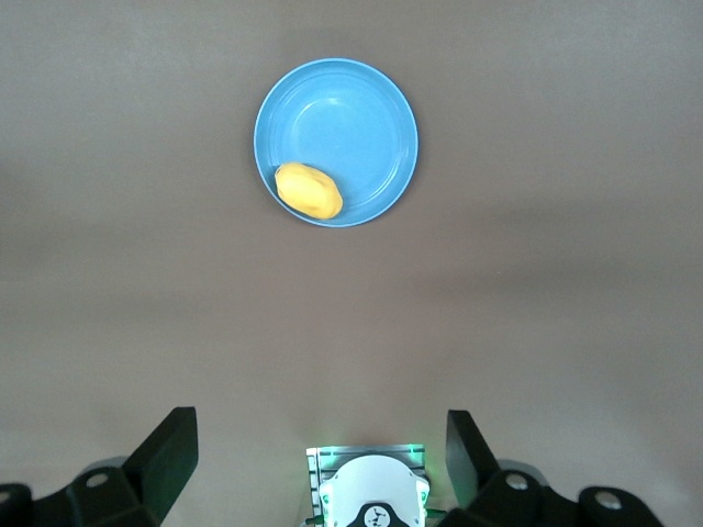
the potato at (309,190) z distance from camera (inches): 20
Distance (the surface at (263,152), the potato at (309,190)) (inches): 3
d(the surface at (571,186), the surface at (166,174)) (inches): 21
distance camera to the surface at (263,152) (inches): 21
